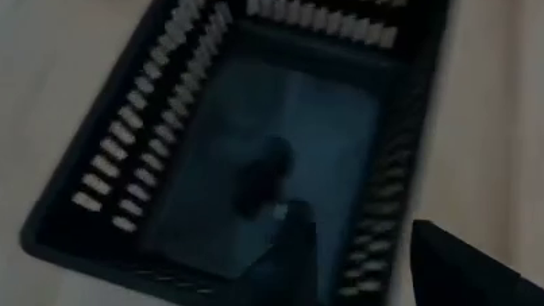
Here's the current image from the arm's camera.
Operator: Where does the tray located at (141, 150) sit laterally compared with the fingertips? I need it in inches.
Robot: Roughly 3.2 in to the left for the tray located at (141, 150).
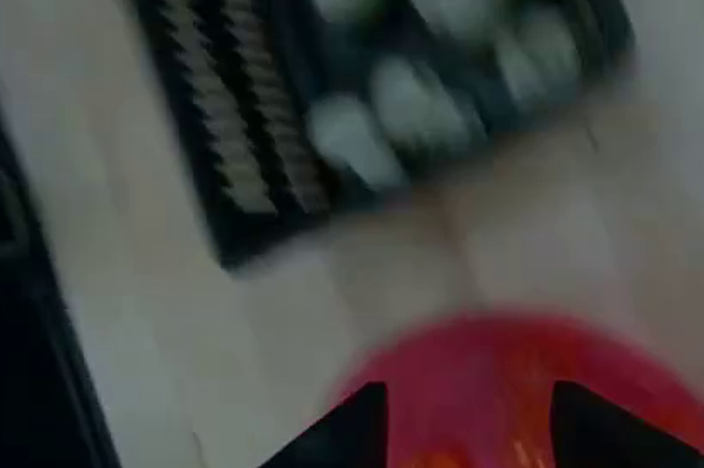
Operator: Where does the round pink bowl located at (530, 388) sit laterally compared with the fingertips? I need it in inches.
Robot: Roughly 0.8 in to the right for the round pink bowl located at (530, 388).
